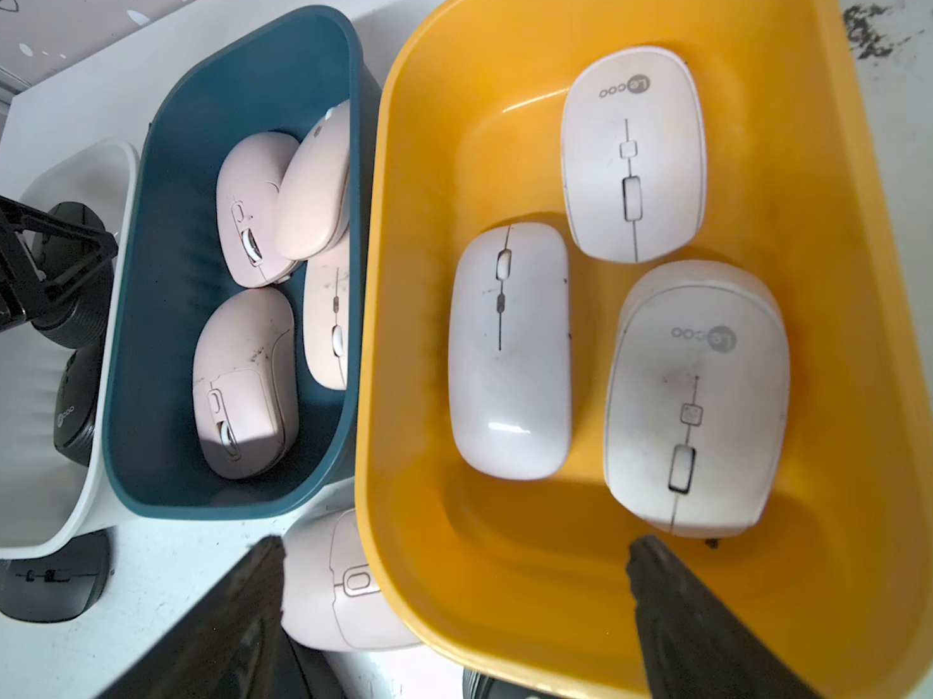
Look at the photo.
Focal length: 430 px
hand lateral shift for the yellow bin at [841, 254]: right 11.4 cm
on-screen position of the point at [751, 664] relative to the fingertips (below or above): below
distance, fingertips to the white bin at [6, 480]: 38.1 cm
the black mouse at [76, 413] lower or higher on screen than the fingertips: higher
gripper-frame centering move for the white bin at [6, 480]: left 31.9 cm, then down 14.2 cm
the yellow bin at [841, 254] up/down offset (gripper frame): up 4.6 cm
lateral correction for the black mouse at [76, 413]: left
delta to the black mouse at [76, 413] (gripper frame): left 26.6 cm, then down 10.0 cm, then forward 16.9 cm
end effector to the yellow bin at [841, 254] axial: 6.0 cm
